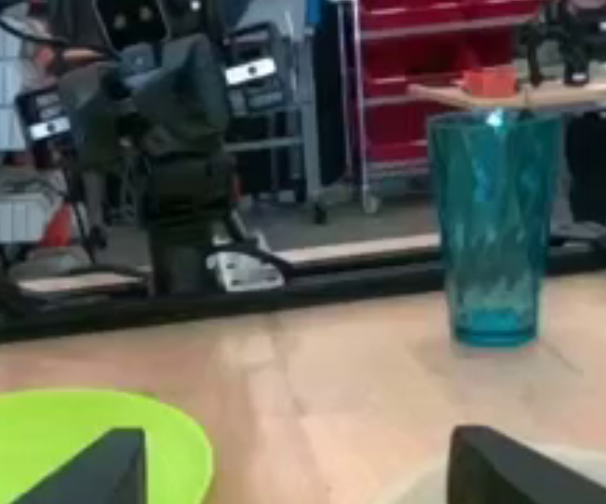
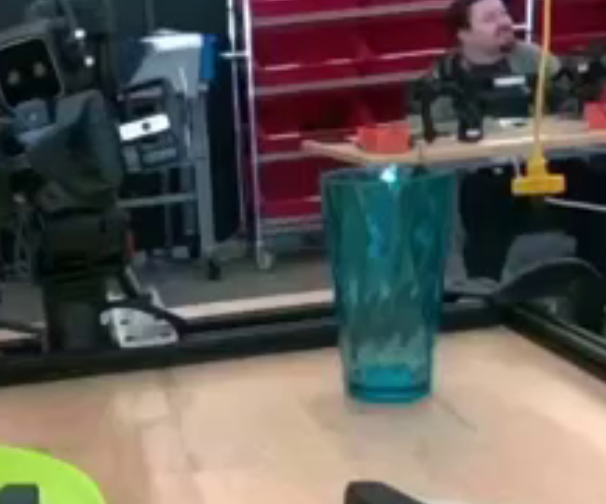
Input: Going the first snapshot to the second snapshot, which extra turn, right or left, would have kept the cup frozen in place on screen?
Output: Left
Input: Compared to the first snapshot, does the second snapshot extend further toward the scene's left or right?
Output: Right
